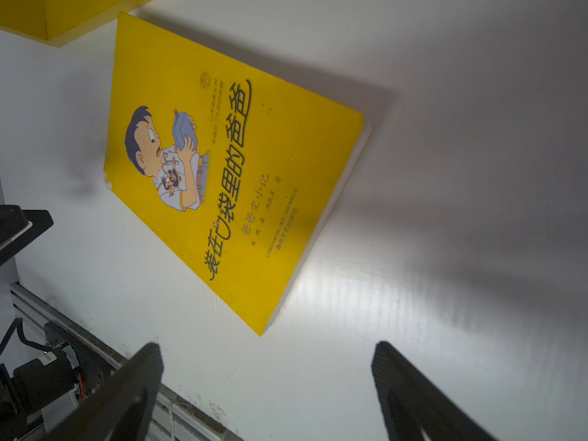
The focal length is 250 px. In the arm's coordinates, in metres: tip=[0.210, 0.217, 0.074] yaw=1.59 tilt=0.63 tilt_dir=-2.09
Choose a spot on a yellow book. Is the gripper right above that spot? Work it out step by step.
Yellow book: at (233, 152)
Going straight down, the gripper lands at: (324, 289)
Error right in the picture ≈ -0.057 m
Error up in the picture ≈ 0.078 m
Picture right, in the arm's axes = (cos(yaw), sin(yaw)) = (cos(1.59), sin(1.59)) = (-0.019, 1.000)
Picture up, in the arm's axes = (-sin(yaw), cos(yaw)) = (-1.000, -0.019)
Move = error right × picture right + error up × picture up = -0.057 × (-0.019, 1.000) + 0.078 × (-1.000, -0.019) = (-0.077, -0.058) m
New position = tip + move = (0.210, 0.217) + (-0.077, -0.058) = (0.133, 0.159) m
Length of the move = √((-0.077)² + (-0.058)²) = 0.096 m
Lined up (within 0.02 m)? 0.096 ≥ 0.02, so no
